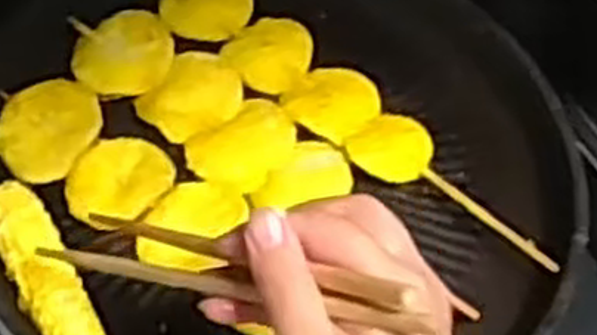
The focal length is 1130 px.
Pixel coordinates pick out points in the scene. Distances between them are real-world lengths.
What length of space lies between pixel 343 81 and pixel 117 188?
0.491 ft

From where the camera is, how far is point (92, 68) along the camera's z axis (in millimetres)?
642

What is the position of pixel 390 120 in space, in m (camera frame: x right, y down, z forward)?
(0.052, -0.027, 0.648)

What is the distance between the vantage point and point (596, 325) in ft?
2.119

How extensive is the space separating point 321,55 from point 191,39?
81 millimetres

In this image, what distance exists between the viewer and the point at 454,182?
0.638m

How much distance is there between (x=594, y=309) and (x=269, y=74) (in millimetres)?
224

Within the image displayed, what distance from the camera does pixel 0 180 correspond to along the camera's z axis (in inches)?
23.30

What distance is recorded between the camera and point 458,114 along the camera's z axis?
663 millimetres

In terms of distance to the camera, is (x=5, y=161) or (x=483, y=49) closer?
(x=5, y=161)

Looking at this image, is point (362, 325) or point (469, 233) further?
point (469, 233)

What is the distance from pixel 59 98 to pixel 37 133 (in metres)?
0.027

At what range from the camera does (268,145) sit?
0.623 metres

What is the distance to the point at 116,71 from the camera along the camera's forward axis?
0.642m

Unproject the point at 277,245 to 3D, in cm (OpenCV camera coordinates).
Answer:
(-0.8, 2.9, 41.2)

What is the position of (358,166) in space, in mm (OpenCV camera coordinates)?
(32, -1, 624)

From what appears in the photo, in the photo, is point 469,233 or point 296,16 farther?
point 296,16

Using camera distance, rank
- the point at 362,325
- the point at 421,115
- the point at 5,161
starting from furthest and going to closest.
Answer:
the point at 421,115, the point at 5,161, the point at 362,325

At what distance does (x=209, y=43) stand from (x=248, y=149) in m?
0.079

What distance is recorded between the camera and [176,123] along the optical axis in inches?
24.59

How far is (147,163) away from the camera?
24.02 inches

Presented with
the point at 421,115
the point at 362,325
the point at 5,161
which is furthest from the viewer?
the point at 421,115
